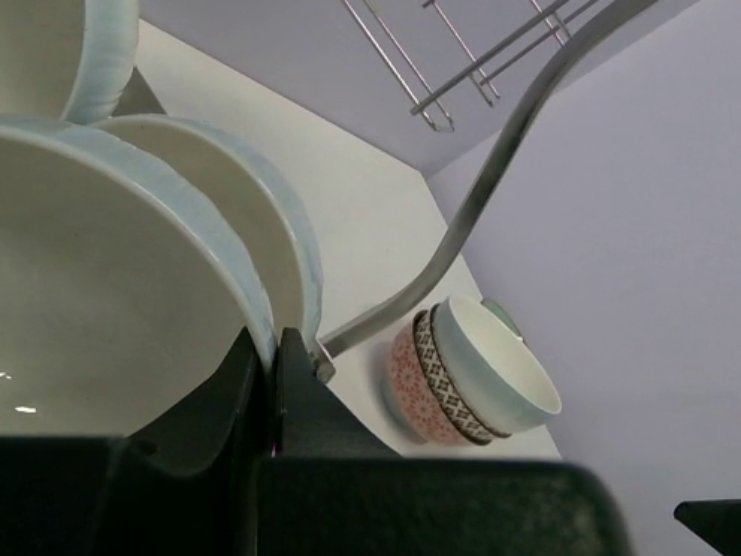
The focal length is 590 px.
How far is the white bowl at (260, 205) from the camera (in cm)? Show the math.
Physical span ≈ 7.8 cm
Edge pixels: (159, 116), (320, 300)
Apparent span = √((320 - 159)² + (300 - 116)²) = 244 px
Depth = focal length × physical span / apparent span = 590 × 7.8 / 244 = 18.9 cm
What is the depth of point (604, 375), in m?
0.78
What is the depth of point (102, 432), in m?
0.17
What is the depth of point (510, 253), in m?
0.87
